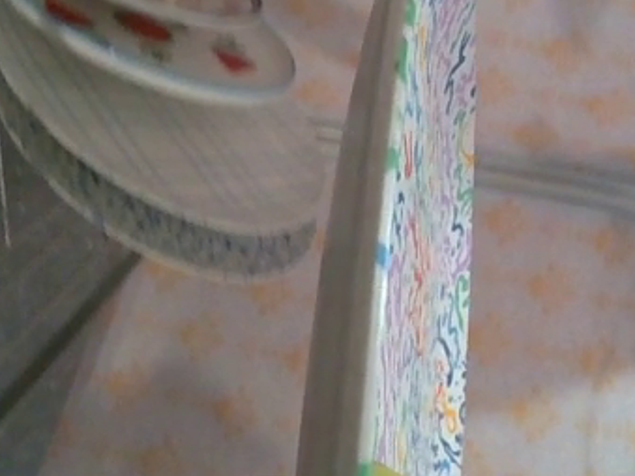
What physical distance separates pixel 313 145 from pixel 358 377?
19.59 inches

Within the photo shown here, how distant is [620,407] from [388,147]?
30.67 inches

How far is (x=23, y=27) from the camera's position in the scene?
43.6cm

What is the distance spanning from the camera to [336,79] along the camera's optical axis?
808mm

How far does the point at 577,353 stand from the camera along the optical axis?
0.798 m

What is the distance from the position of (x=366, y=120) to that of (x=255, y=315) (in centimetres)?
75.6

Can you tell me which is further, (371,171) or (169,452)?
(169,452)

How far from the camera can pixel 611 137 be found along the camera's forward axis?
0.784 meters

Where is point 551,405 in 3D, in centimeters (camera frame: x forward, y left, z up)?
(77.7, -24.7, -17.7)

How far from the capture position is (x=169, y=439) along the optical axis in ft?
2.560

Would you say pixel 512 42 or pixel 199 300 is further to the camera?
pixel 199 300

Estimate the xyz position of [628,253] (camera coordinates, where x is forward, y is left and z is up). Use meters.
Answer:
(0.838, -0.353, -0.018)

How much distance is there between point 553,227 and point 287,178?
45.5 cm

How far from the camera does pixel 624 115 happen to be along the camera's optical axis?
0.743 meters

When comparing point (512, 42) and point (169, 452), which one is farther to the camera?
point (169, 452)

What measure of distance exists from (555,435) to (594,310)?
0.147 meters

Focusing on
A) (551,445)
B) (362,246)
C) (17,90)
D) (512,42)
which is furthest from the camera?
(551,445)

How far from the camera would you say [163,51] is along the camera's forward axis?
0.453m

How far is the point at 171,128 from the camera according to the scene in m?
0.470

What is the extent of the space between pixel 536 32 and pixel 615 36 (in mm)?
67

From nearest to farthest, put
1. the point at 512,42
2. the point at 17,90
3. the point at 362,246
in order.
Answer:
the point at 362,246
the point at 17,90
the point at 512,42

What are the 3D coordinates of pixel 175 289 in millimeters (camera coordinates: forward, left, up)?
(847, 164, -59)

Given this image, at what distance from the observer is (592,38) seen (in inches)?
25.97
